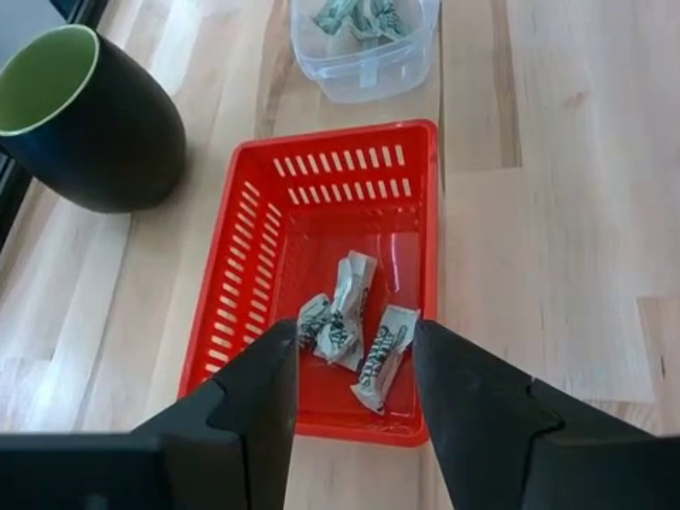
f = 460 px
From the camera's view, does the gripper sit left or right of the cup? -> Right
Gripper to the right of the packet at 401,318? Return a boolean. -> False
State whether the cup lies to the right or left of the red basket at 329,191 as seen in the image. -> Left
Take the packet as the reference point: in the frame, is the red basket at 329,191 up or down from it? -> Up
